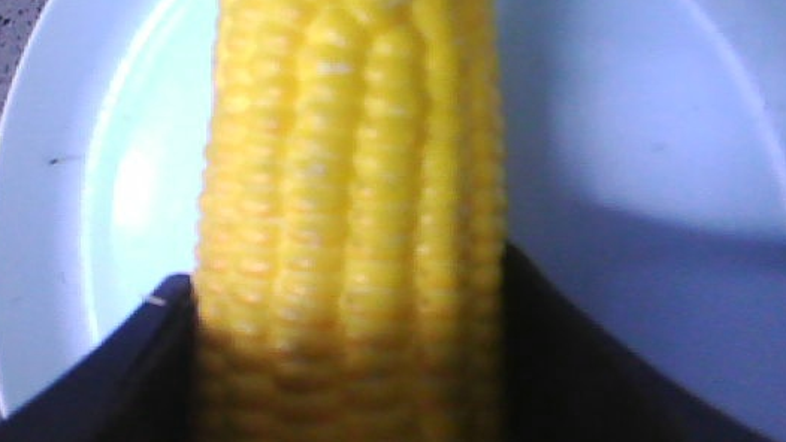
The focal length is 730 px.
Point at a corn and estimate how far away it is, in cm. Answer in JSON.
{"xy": [351, 230], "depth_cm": 9.1}
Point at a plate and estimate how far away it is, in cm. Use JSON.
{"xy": [658, 6], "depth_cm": 12.4}
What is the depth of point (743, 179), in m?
0.118
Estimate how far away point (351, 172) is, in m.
0.092
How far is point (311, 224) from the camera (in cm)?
9.1
